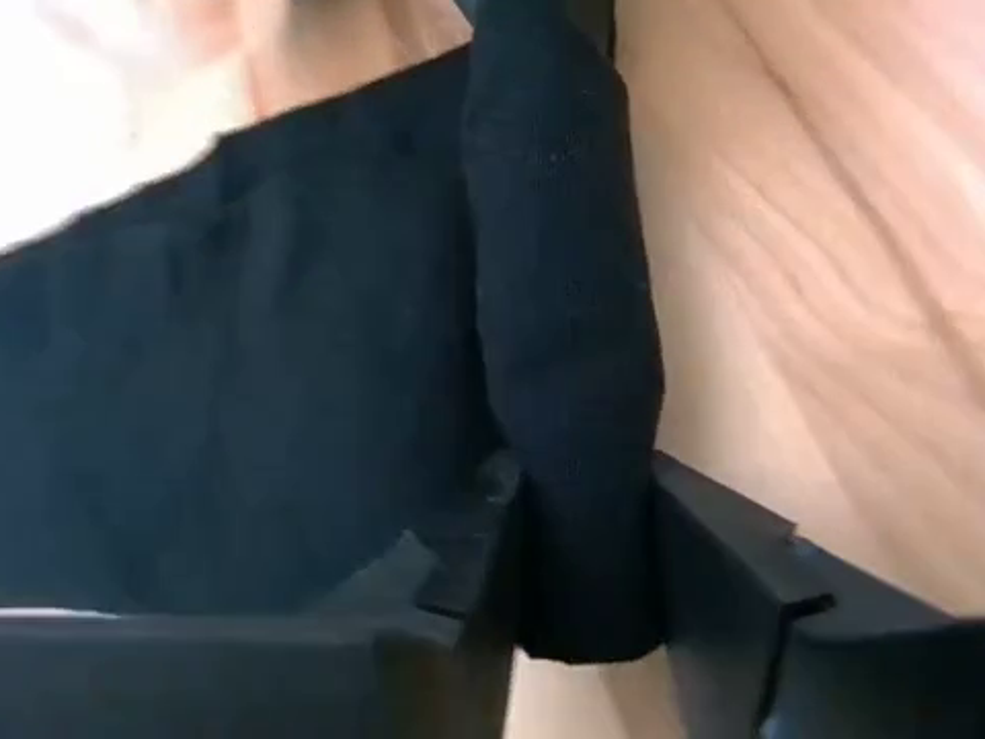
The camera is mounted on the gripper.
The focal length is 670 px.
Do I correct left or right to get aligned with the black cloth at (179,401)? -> left
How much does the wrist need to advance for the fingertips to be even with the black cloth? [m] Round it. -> 0.05
